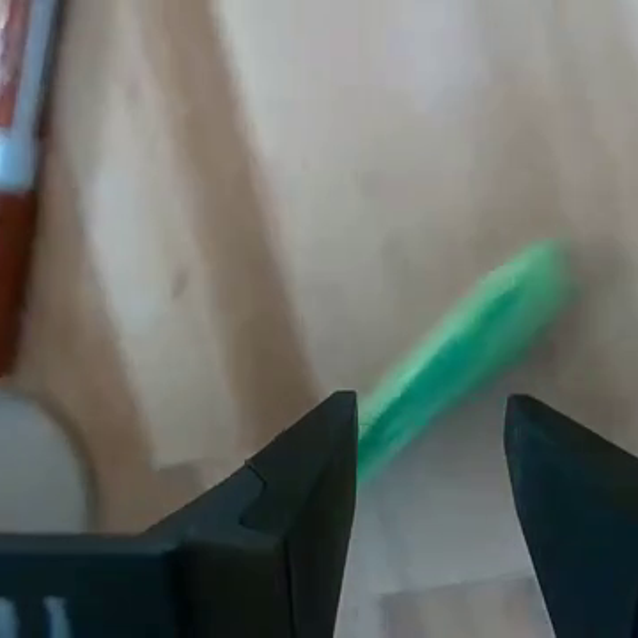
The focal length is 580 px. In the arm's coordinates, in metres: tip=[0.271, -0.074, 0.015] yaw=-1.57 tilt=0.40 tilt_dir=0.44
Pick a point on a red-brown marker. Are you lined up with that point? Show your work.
Red-brown marker: at (4, 195)
Spot straight below the gripper: (449, 414)
Gap right in the picture: about -0.099 m
Gap up in the picture: about 0.049 m
Picture right, in the arm's axes = (cos(yaw), sin(yaw)) = (cos(-1.57), sin(-1.57)) = (0.001, -1.000)
Picture up, in the arm's axes = (-sin(yaw), cos(yaw)) = (1.000, 0.001)
Move = gap right * picture right + gap up * picture up = -0.099 * (0.001, -1.000) + 0.049 * (1.000, 0.001) = (0.049, 0.099) m
Goal = tip + move = (0.271, -0.074) + (0.049, 0.099) = (0.320, 0.025) m
Distance to move = sqrt(0.049^2 + 0.099^2) = 0.110 m
Lined up (within 0.02 m)? 0.110 >= 0.02, so no
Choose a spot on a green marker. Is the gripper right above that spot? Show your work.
Green marker: at (456, 355)
Spot straight below the gripper: (449, 414)
Gap right in the picture: about 0.002 m
Gap up in the picture: about 0.013 m
Picture right, in the arm's axes = (cos(yaw), sin(yaw)) = (cos(-1.57), sin(-1.57)) = (0.001, -1.000)
Picture up, in the arm's axes = (-sin(yaw), cos(yaw)) = (1.000, 0.001)
Move = gap right * picture right + gap up * picture up = 0.002 * (0.001, -1.000) + 0.013 * (1.000, 0.001) = (0.013, -0.002) m
Goal = tip + move = (0.271, -0.074) + (0.013, -0.002) = (0.284, -0.076) m
Distance to move = sqrt(0.013^2 + (-0.002)^2) = 0.013 m
Lined up (within 0.02 m)? 0.013 < 0.02, so yes
